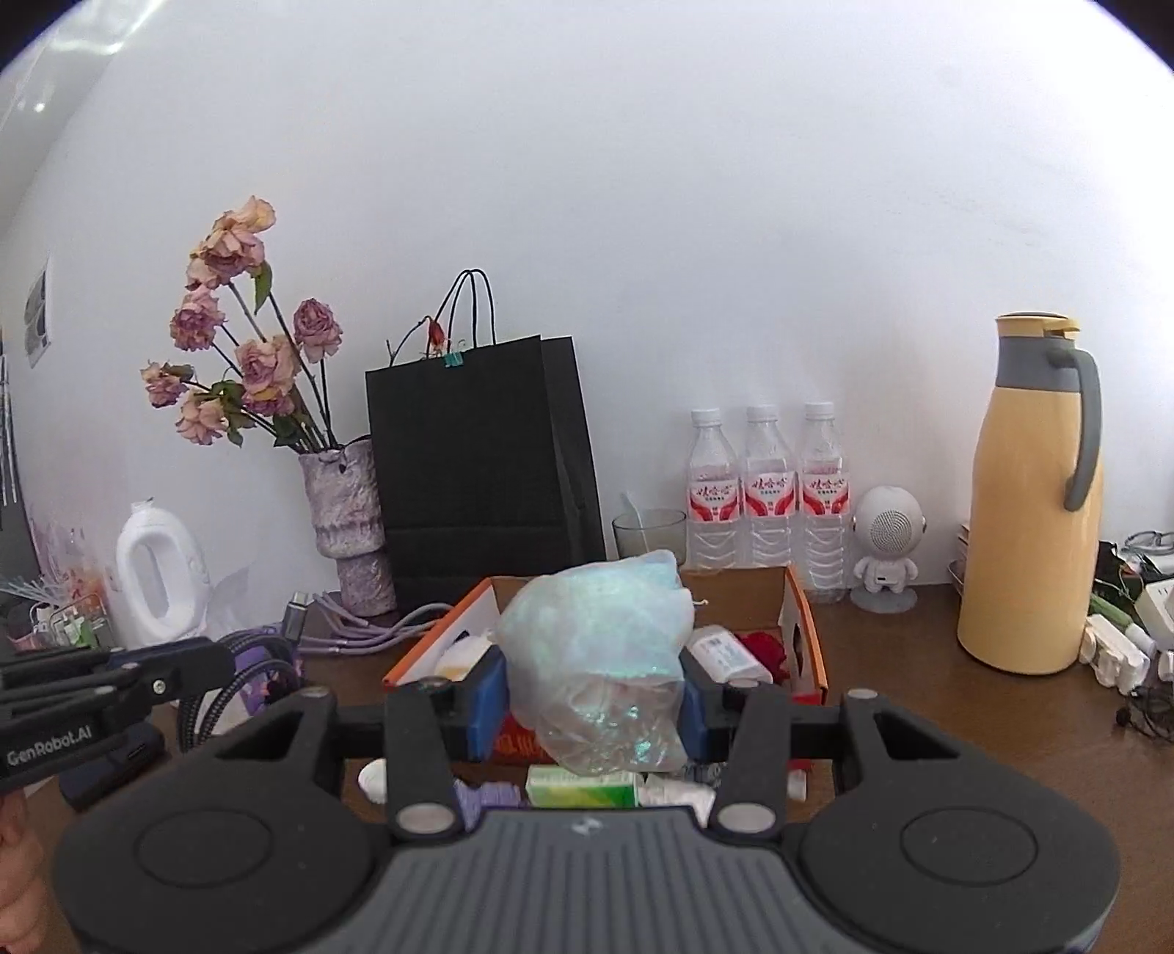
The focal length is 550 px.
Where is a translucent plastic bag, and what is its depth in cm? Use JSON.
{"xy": [593, 637], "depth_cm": 12.2}
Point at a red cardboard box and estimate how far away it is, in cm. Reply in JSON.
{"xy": [764, 597], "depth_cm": 53.4}
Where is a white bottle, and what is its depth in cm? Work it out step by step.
Pixel: (715, 488)
Opposite edges: (687, 489), (739, 489)
Apparent span = 739 - 687 = 52 px
True span ≈ 5.7 cm
Distance from the camera = focal length * true span / apparent span = 550 * 5.7 / 52 = 60.3 cm
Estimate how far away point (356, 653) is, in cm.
60.1
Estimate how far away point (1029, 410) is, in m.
0.330
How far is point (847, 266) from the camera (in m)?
0.513
